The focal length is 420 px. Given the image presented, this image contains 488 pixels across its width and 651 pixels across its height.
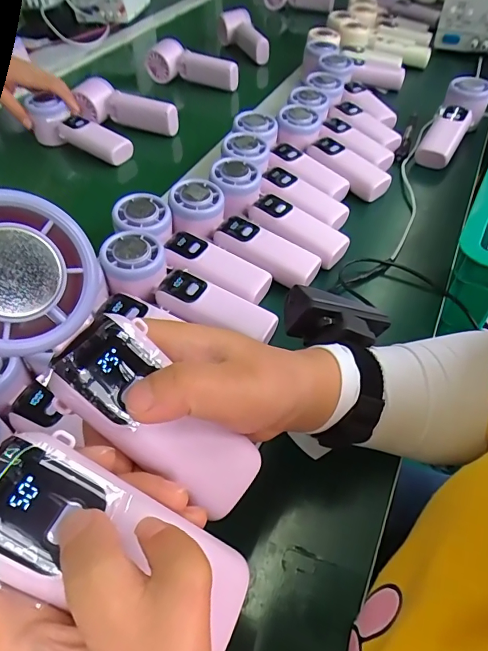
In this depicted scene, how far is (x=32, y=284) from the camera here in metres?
0.14

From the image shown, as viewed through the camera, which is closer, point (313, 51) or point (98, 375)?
point (98, 375)

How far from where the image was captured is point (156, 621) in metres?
0.11

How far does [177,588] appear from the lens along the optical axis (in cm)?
11.3

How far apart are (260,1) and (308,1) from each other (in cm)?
34.2

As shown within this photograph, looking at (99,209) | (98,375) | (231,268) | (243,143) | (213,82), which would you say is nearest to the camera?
(98,375)

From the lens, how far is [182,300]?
363mm

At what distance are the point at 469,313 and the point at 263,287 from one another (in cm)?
19.5

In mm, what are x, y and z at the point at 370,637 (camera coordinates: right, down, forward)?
(64, 156, 214)

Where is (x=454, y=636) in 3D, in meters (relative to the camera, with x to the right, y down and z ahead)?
(0.089, 0.131, 0.179)

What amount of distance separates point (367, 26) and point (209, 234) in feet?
2.35

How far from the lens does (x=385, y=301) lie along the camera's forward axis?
1.462 ft

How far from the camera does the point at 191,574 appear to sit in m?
0.12

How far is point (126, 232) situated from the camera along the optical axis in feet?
1.28

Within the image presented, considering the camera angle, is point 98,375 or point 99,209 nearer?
point 98,375

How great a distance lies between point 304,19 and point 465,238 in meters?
1.08

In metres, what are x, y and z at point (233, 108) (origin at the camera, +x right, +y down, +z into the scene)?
(-0.019, -0.398, 0.779)

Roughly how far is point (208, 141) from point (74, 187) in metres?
0.32

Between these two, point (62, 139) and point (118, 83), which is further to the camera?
point (118, 83)

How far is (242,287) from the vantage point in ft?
1.27

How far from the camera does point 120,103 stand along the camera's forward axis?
0.63m

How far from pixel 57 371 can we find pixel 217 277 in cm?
23.4

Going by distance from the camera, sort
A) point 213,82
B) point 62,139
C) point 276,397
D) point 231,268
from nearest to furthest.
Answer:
point 276,397 < point 231,268 < point 62,139 < point 213,82
